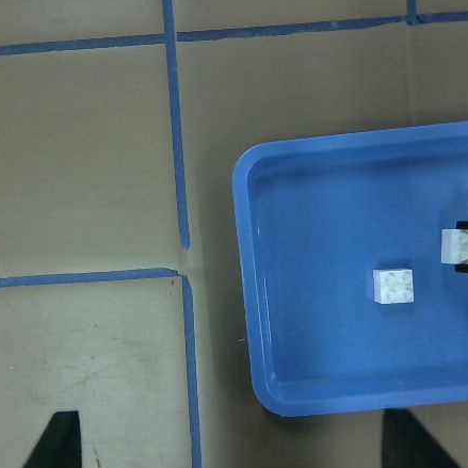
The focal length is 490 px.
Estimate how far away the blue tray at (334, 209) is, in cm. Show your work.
Physical size ≈ 26.5 cm
Edges: (381, 131), (408, 405)
Apparent size = sqrt((408 - 381)^2 + (405 - 131)^2) = 275 px
Depth = focal length * physical size / apparent size = 490 * 26.5 / 275 = 47.2 cm
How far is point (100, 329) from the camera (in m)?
0.514
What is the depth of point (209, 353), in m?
0.511
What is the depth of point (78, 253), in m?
0.514
